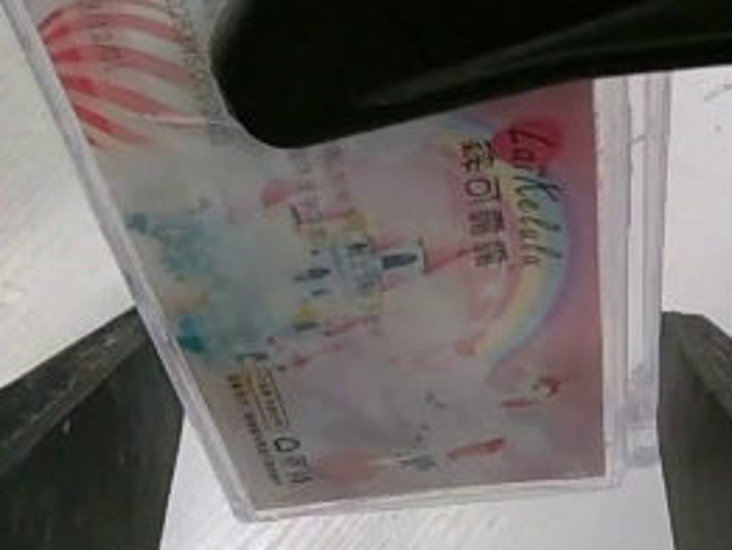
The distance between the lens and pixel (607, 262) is 126 mm.
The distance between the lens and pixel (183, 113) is 113 mm.
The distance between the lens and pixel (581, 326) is 133 mm.
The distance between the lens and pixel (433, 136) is 114 mm.
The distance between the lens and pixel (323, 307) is 132 mm.
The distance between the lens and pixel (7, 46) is 290 mm.
